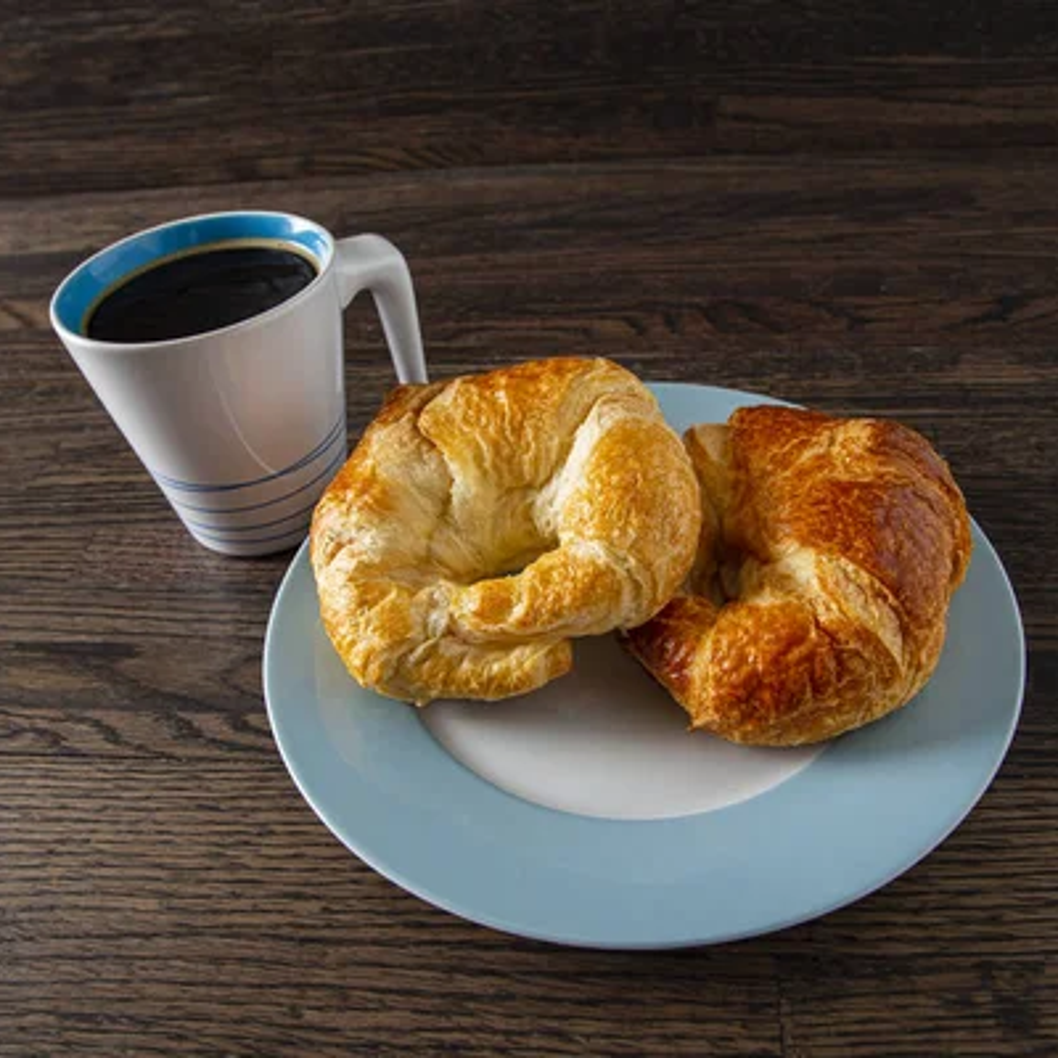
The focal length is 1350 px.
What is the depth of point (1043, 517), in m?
0.47
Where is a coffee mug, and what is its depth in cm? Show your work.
Position in the image: (242, 376)
Edge pixels: (173, 506), (318, 226)
Size in pixels = √((318 - 173)² + (506 - 226)²) = 315 px
Real size ≈ 10.1 cm
Depth = focal length × real size / size in pixels = 1350 × 10.1 / 315 = 43.3 cm
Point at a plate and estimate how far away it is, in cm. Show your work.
Position in the image: (628, 771)
Edge pixels: (294, 781), (998, 765)
Size in pixels = √((998 - 294)² + (781 - 765)²) = 704 px
Real size ≈ 18.6 cm
Depth = focal length × real size / size in pixels = 1350 × 18.6 / 704 = 35.7 cm
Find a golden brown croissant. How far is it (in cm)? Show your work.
Position in the image: (501, 527)
Edge pixels: (326, 628), (673, 435)
Size in pixels = √((673 - 326)² + (628 - 435)²) = 397 px
Real size ≈ 11.4 cm
Depth = focal length × real size / size in pixels = 1350 × 11.4 / 397 = 38.8 cm
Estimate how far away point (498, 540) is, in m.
0.41
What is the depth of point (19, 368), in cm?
59.4
